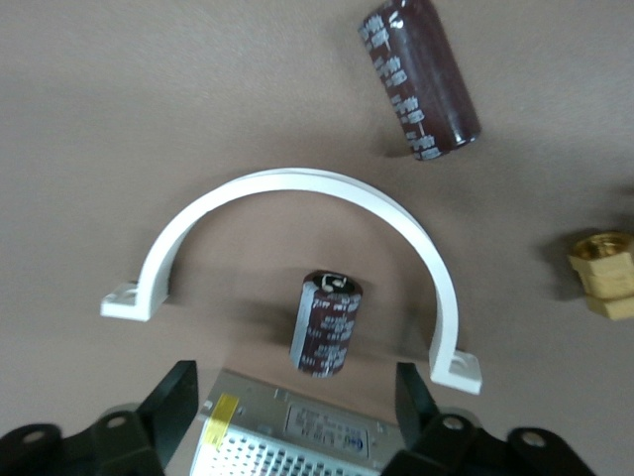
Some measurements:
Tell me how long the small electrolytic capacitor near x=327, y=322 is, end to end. 0.053 meters
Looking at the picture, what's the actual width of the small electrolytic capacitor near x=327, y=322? 0.028 meters
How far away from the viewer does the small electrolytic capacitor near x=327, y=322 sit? 0.183 meters
